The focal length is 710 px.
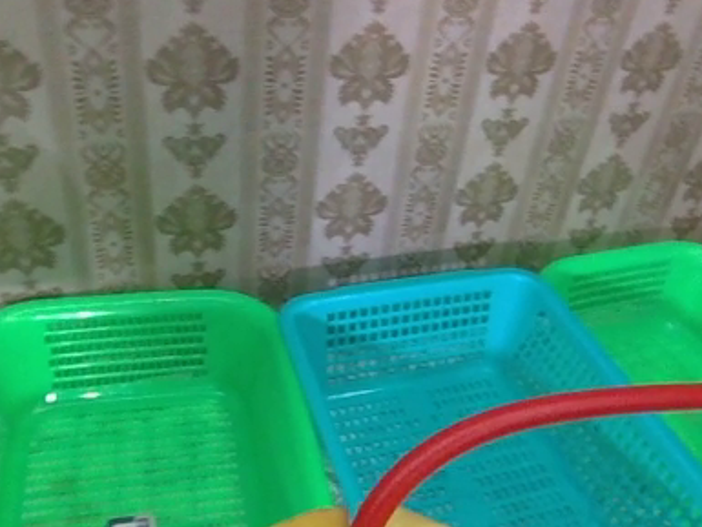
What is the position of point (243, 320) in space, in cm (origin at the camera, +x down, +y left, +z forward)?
(5.0, 9.5, 62.7)

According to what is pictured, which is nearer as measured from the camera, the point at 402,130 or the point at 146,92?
the point at 146,92

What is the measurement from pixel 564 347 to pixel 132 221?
1.295 feet

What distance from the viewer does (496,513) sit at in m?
0.589

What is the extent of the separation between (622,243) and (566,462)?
299mm

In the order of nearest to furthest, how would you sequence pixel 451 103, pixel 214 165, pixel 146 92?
pixel 146 92 < pixel 214 165 < pixel 451 103

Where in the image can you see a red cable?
[628,402]

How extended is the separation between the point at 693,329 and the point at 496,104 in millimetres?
375

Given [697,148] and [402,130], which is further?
[697,148]

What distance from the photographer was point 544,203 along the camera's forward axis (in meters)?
0.738

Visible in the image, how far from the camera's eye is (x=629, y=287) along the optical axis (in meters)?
0.784

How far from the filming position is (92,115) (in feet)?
1.727

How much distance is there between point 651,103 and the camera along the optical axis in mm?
703

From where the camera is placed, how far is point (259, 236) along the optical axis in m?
0.642

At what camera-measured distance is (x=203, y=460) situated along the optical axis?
59.6 centimetres

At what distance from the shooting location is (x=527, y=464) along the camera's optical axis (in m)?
0.635

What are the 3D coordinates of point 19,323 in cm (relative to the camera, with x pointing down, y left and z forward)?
(5.0, 27.3, 57.8)

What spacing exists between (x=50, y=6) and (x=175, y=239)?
0.213 m
